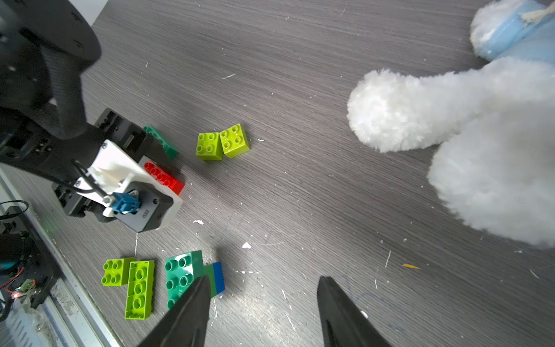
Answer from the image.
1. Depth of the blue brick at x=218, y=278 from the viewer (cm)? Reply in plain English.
23.0 centimetres from the camera.
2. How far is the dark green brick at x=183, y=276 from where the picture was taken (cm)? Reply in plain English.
It's roughly 18.8 centimetres from the lens.
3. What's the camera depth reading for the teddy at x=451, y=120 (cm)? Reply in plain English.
Looks like 15.4 centimetres.
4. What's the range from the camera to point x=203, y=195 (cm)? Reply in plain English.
Looks like 27.4 centimetres.
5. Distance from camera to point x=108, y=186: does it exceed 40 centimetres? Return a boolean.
false
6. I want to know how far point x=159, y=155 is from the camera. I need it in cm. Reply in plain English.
The depth is 24.2 centimetres.
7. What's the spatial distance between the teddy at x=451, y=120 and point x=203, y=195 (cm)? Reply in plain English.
That's roughly 27.3 centimetres.
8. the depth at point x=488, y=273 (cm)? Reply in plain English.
17.3 centimetres or so.
